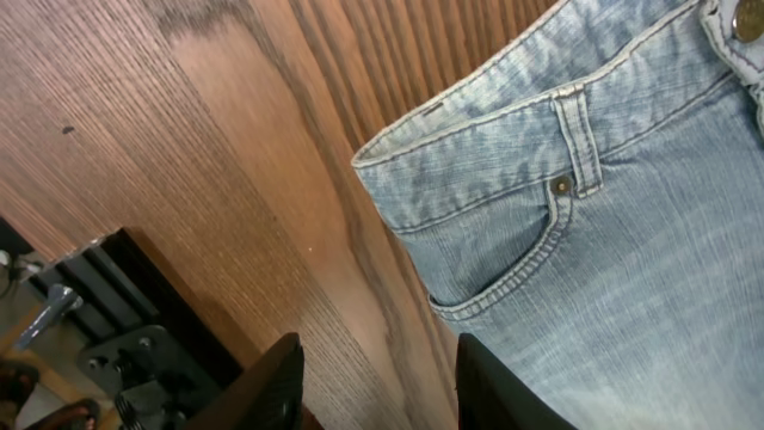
- required lateral move for the denim: Right
- camera-to-denim distance: 8.5in
